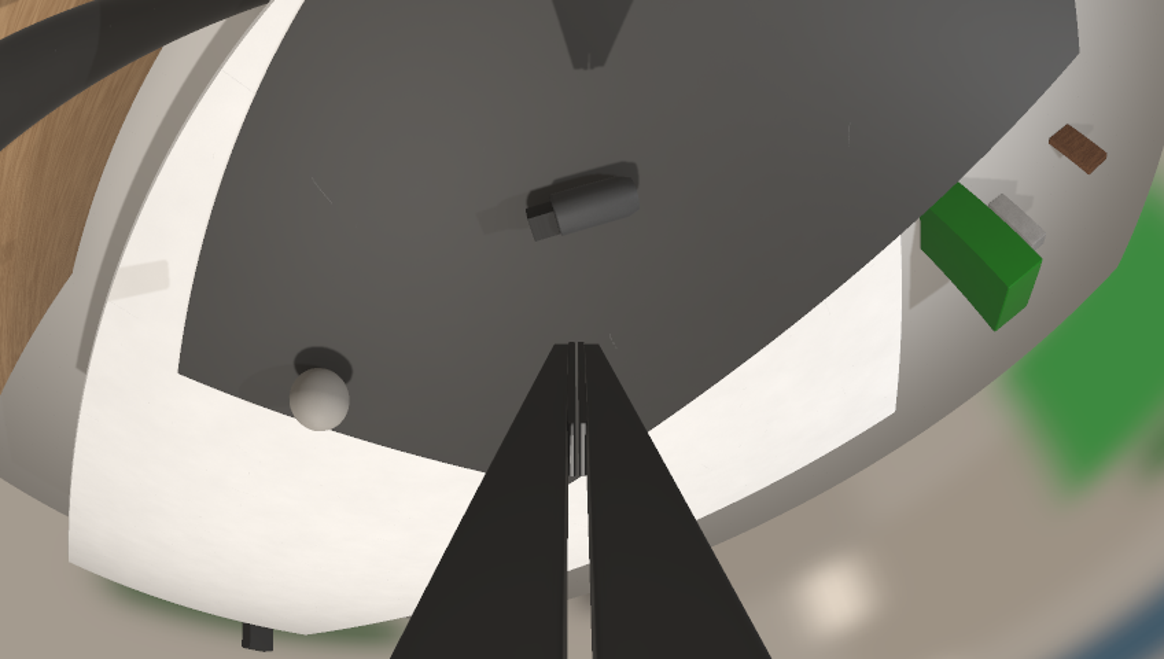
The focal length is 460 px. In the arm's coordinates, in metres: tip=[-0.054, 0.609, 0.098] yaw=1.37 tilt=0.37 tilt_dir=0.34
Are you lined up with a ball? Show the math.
Ball: at (319, 400)
Spot straight below the gripper: (524, 166)
Offset right in the image ≈ -0.136 m
Offset up in the image ≈ -0.107 m
Image right, in the arm's axes = (cos(yaw), sin(yaw)) = (cos(1.37), sin(1.37)) = (0.199, 0.980)
Image up, in the arm's axes = (-sin(yaw), cos(yaw)) = (-0.980, 0.199)
Move = offset right × image right + offset up × image up = -0.136 × (0.199, 0.980) + (-0.107) × (-0.980, 0.199) = (0.078, -0.155) m
Goal = tip + move = (-0.054, 0.609) + (0.078, -0.155) = (0.024, 0.454) m
Distance to move = √(0.078² + (-0.155)²) = 0.174 m
Lined up (within 0.02 m)? 0.174 ≥ 0.02, so no
